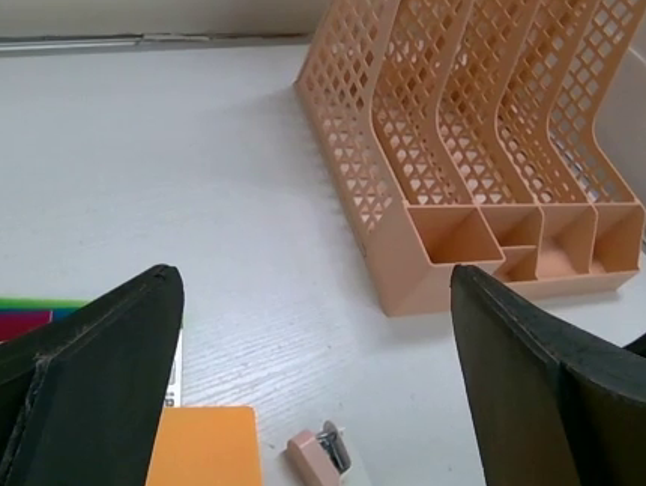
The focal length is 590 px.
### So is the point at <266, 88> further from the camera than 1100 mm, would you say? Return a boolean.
False

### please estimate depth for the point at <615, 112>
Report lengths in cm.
Approximately 82.2 cm

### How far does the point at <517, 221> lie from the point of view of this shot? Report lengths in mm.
Approximately 591 mm

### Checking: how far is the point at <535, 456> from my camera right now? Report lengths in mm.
Approximately 88 mm

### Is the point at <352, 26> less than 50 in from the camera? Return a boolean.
True

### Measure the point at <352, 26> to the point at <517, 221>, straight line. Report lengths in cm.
Approximately 25.9 cm

